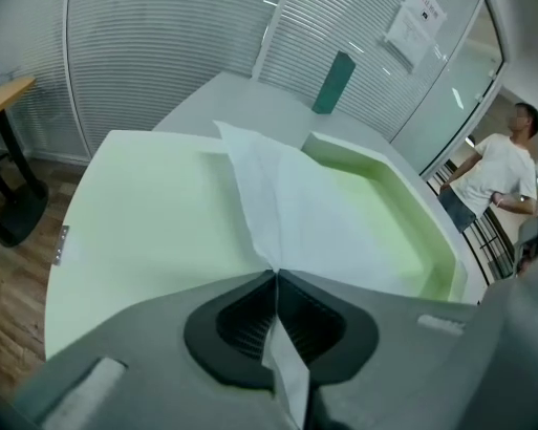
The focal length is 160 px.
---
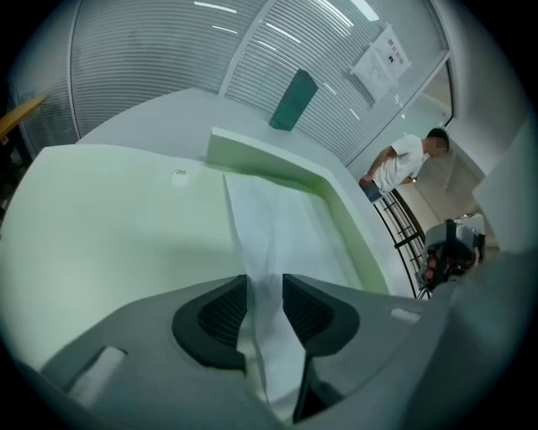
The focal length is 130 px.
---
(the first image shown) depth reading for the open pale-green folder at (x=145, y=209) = 5.3 in.
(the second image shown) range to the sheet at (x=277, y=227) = 6.5 in.
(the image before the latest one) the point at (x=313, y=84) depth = 25.1 in.
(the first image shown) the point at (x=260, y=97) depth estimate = 17.7 in.
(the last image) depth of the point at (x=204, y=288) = 3.0 in.
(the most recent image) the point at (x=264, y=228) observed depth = 6.1 in.
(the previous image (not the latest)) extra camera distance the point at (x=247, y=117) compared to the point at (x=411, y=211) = 3.3 in.
